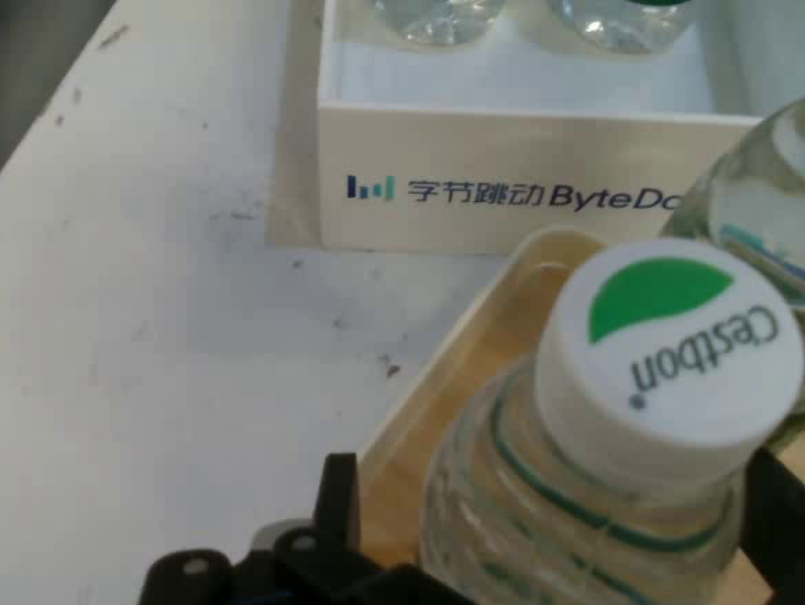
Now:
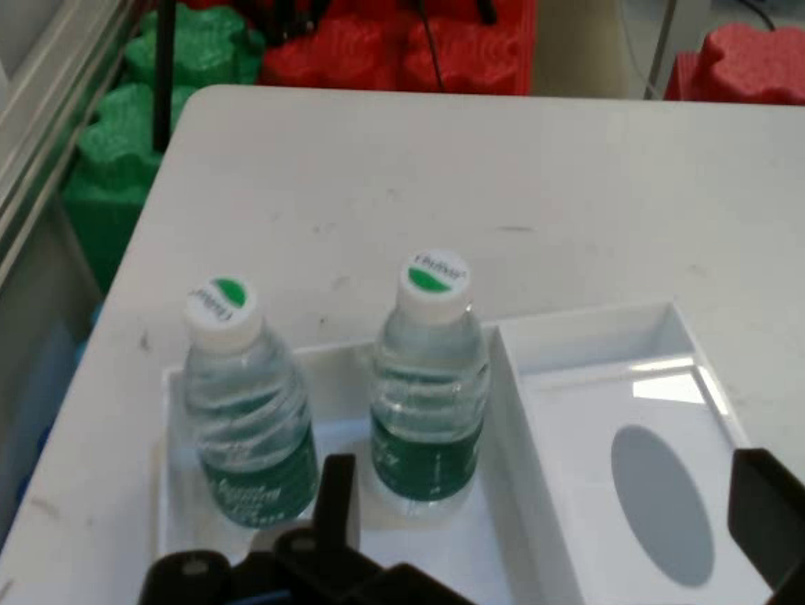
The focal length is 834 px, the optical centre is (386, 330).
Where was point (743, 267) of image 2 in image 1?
out of view
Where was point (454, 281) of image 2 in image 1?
out of view
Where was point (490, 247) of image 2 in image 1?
out of view
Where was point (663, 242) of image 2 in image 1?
out of view
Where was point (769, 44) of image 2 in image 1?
out of view
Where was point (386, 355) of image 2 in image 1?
out of view
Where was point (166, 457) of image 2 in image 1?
out of view
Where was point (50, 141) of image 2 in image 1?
out of view
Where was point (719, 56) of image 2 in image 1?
out of view
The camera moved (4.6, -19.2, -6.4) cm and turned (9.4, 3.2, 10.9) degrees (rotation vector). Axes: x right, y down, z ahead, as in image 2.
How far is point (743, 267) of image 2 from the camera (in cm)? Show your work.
Match in image 1: out of view, so can't triangulate
Depth by eye: about 61.1 cm
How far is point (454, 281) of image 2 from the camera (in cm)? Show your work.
Match in image 1: out of view, so can't triangulate
Depth by eye: about 35.5 cm
